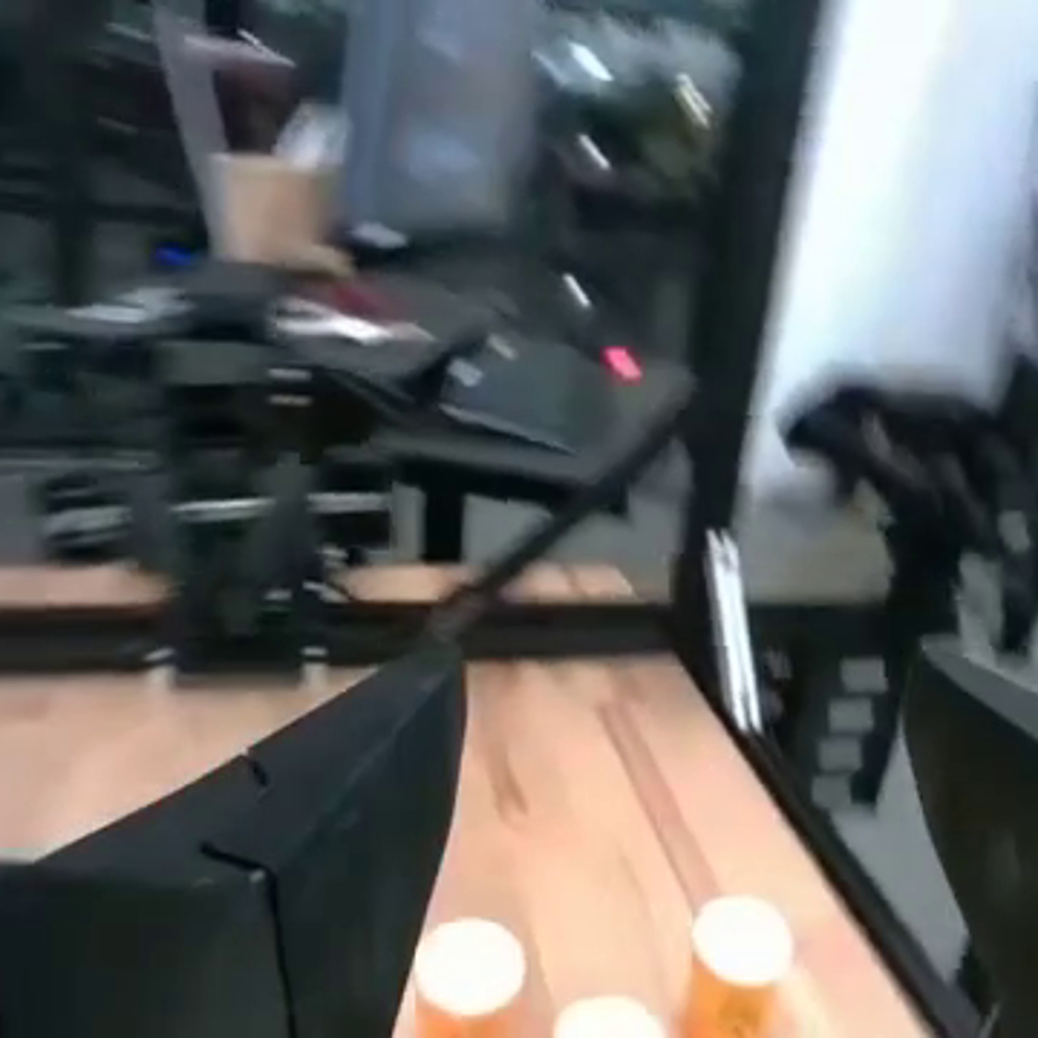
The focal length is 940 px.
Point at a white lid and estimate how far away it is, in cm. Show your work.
Location: (736, 935)
Edges: (693, 942), (791, 942)
Span in the image = 791 − 693 = 98 px
Actual span ≈ 4.8 cm
Depth = focal length × actual span ÷ span in the image = 940 × 4.8 ÷ 98 = 46.0 cm
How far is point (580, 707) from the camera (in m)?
0.738
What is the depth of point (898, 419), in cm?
92.9
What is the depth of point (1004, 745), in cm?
8.2
